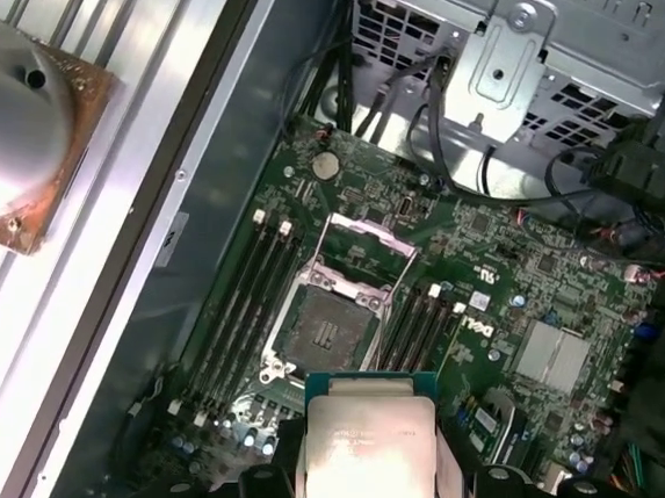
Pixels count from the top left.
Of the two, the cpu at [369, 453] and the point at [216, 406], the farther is the point at [216, 406].
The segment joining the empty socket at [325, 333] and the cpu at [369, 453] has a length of nineteen centimetres.
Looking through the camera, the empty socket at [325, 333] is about thirty-four centimetres away.
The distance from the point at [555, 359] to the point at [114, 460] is thirty-one centimetres.
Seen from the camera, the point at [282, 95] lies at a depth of thirty-one centimetres.
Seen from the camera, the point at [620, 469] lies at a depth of thirty-one centimetres.
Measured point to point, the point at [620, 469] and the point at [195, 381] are thirty-one centimetres apart.
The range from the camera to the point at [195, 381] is thirty-four centimetres.
